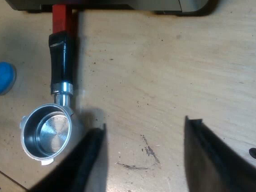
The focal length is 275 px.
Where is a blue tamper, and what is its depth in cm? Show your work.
Position in the image: (1, 77)
Edge pixels: (4, 61), (4, 94)
Size in pixels = 94 - 61 = 33 px
Physical size ≈ 4.9 cm
Depth = focal length · physical size / size in pixels = 275 · 4.9 / 33 = 40.8 cm
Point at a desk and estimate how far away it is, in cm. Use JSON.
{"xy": [172, 65], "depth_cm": 28.1}
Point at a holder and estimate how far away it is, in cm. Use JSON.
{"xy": [47, 131], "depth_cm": 30.4}
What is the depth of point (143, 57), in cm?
30.3
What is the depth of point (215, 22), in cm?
27.4
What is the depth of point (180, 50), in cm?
28.2
